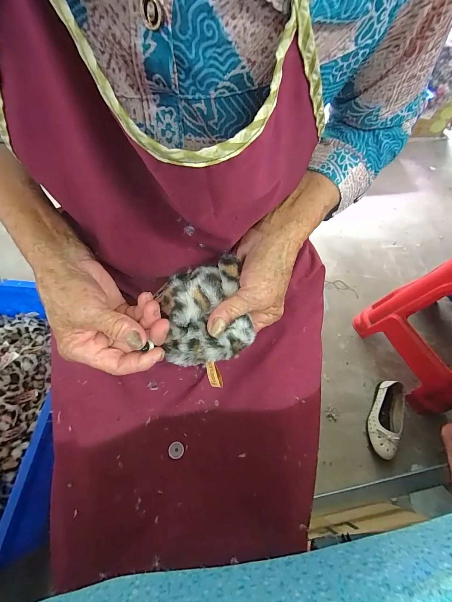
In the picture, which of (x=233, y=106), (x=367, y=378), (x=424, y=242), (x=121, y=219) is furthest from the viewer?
(x=424, y=242)

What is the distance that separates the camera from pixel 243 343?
0.234m

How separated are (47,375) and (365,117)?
33.03 inches

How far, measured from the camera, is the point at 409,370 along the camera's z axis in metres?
0.864

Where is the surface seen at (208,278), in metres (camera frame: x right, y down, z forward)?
(-0.017, -0.022, 0.249)

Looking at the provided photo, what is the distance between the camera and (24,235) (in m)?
0.222

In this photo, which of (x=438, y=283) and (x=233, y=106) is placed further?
(x=438, y=283)

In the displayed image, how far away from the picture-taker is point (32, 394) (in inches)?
26.64

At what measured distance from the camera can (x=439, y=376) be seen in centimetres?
77.6

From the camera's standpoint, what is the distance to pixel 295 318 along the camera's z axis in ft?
1.048

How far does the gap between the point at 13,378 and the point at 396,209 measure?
161.4 centimetres

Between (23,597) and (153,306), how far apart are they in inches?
34.30

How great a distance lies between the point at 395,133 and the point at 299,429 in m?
0.323

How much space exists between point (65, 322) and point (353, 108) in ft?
1.046

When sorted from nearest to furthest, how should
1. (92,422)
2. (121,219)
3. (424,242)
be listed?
1. (121,219)
2. (92,422)
3. (424,242)

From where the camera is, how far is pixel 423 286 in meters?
0.737

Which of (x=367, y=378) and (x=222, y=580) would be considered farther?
(x=367, y=378)

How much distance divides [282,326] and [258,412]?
0.102 metres

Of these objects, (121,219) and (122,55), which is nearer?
(122,55)

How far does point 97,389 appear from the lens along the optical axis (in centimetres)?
27.7

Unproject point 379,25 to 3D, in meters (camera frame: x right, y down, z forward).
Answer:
(0.092, -0.164, 0.155)

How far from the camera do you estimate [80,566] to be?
237mm

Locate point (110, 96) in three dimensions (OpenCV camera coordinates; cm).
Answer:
(-5.2, -9.2, 11.7)
